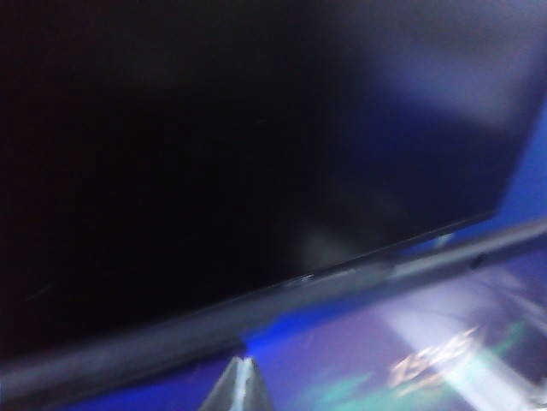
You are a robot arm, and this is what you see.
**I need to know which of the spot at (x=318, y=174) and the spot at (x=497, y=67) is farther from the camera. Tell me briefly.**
The spot at (x=497, y=67), I'd say.

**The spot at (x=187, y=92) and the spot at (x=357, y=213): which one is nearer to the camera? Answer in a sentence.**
It looks like the spot at (x=187, y=92) is nearer.

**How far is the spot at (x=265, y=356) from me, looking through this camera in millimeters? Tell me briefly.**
Looks like 347 millimeters.

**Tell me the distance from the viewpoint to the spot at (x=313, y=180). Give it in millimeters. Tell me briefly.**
Looks like 260 millimeters.

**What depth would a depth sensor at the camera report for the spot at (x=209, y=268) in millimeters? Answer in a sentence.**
The spot at (x=209, y=268) sits about 244 millimeters away.

